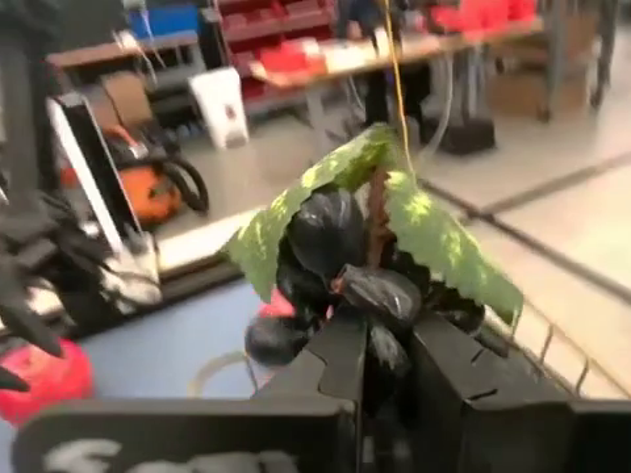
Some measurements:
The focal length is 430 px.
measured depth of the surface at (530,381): 61 mm
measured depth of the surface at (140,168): 2559 mm
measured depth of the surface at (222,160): 3666 mm
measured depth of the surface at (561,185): 2242 mm
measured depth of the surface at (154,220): 2655 mm
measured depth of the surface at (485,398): 56 mm
